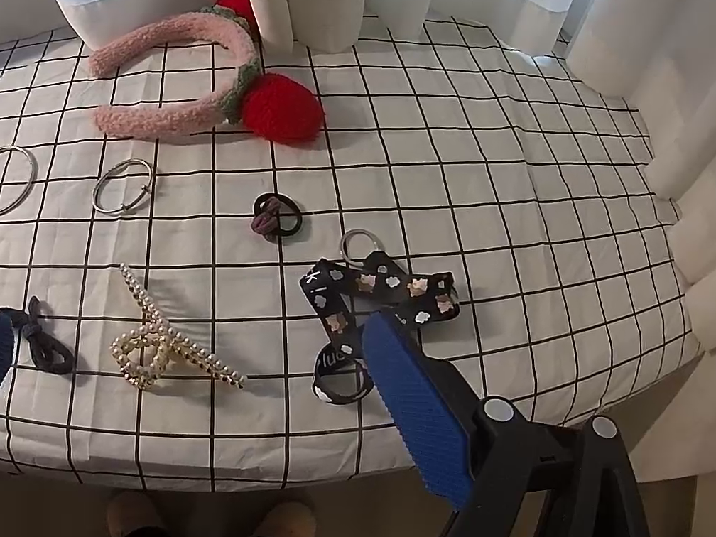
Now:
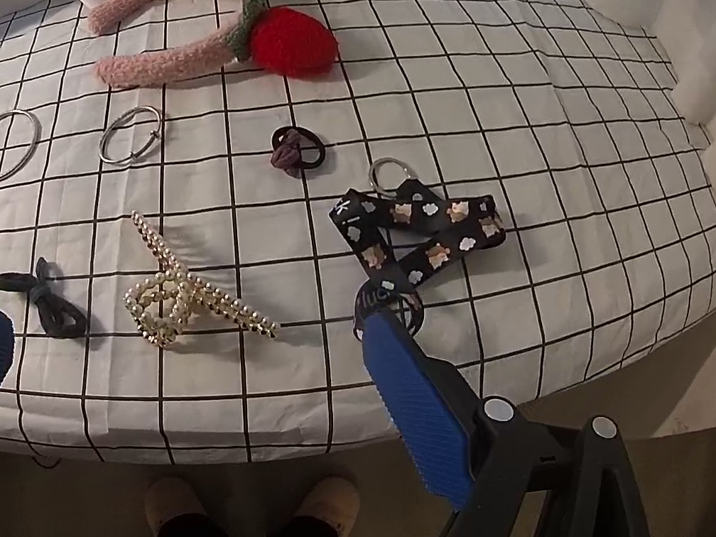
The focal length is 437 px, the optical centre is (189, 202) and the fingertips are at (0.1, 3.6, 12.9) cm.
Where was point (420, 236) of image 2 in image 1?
[381, 304]
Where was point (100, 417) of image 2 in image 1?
[82, 446]
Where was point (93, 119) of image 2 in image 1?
[88, 166]
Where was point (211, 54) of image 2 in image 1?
[204, 116]
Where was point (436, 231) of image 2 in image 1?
[396, 303]
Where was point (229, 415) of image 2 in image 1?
[197, 452]
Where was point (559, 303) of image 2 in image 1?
[505, 371]
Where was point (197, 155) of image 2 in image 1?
[184, 212]
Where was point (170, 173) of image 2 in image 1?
[158, 228]
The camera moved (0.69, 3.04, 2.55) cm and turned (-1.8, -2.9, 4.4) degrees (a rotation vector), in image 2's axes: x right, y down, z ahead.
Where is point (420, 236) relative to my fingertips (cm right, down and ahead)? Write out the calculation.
In image 1: (381, 304)
Lens distortion: too large to triangulate
Depth by eye ≈ 24.3 cm
Right of the camera ≈ 14.3 cm
Down from the camera ≈ 2.1 cm
Offset = (right, down, depth) - fingertips = (14.3, 2.1, 24.3) - (0.1, 3.6, 12.9) = (14.2, -1.5, 11.4) cm
Is that point where the fingertips would close? no
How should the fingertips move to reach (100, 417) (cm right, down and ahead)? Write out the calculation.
In image 1: (82, 446)
Lens distortion: too large to triangulate
Depth by eye ≈ 23.3 cm
Right of the camera ≈ -5.3 cm
Down from the camera ≈ 12.7 cm
Offset = (right, down, depth) - fingertips = (-5.3, 12.7, 23.3) - (0.1, 3.6, 12.9) = (-5.4, 9.1, 10.4) cm
Is that point where the fingertips would close? no
